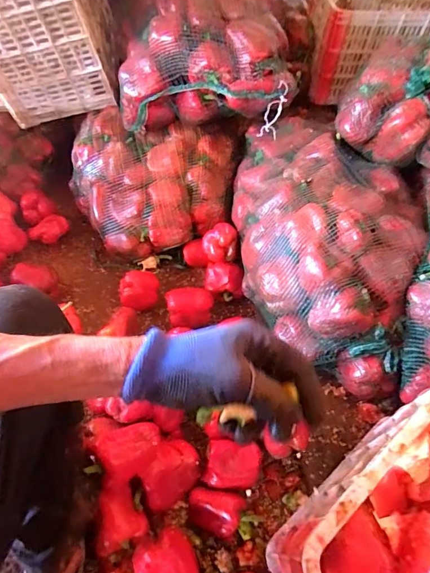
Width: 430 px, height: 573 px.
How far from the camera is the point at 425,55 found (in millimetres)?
912

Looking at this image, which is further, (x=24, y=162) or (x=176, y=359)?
(x=24, y=162)

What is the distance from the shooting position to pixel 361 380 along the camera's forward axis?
2.563ft

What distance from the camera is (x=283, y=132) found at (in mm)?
1075

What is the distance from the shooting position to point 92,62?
1.050 m

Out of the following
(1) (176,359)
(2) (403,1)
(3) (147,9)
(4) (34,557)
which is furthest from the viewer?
(2) (403,1)

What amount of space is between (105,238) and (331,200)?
559 millimetres

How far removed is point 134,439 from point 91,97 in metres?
0.937

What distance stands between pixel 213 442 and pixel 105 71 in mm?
958

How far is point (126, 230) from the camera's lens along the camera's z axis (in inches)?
39.98

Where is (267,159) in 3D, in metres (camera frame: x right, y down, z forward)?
(0.127, -0.310, 1.023)

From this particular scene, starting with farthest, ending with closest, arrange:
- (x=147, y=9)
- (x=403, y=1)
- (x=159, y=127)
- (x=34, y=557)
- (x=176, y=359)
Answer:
(x=403, y=1)
(x=159, y=127)
(x=147, y=9)
(x=34, y=557)
(x=176, y=359)

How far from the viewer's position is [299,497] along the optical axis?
28.35 inches

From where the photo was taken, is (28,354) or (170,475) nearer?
(28,354)

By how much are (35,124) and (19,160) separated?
4.54 inches

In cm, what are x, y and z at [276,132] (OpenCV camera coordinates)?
(15.1, -37.8, 103.5)

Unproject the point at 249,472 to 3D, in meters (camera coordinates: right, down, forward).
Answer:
(0.059, 0.327, 0.689)

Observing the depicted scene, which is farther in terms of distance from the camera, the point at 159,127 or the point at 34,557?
the point at 159,127

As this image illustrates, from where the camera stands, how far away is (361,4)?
54.54 inches

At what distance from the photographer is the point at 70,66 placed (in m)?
1.046

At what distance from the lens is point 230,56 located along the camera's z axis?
942 mm

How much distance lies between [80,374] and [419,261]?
0.690 meters

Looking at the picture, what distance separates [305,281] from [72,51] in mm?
814
